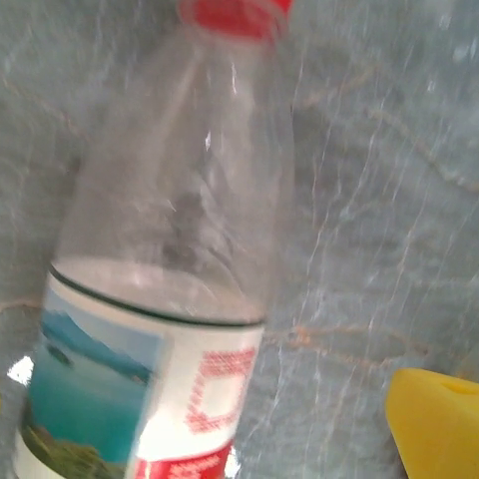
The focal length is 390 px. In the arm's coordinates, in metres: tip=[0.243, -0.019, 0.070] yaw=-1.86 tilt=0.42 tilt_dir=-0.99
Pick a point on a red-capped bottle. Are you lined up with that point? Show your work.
Red-capped bottle: at (171, 249)
Going straight down, the gripper lands at: (148, 309)
Offset right in the picture ≈ 0.010 m
Offset up in the picture ≈ 0.023 m
Picture right, in the arm's axes = (cos(yaw), sin(yaw)) = (cos(-1.86), sin(-1.86)) = (-0.285, -0.958)
Picture up, in the arm's axes = (-sin(yaw), cos(yaw)) = (0.958, -0.285)
Move = offset right × picture right + offset up × picture up = 0.010 × (-0.285, -0.958) + 0.023 × (0.958, -0.285) = (0.019, -0.016) m
Goal = tip + move = (0.243, -0.019) + (0.019, -0.016) = (0.262, -0.035) m
Length of the move = √(0.019² + (-0.016)²) = 0.025 m
Lined up (within 0.02 m)? 0.025 ≥ 0.02, so no
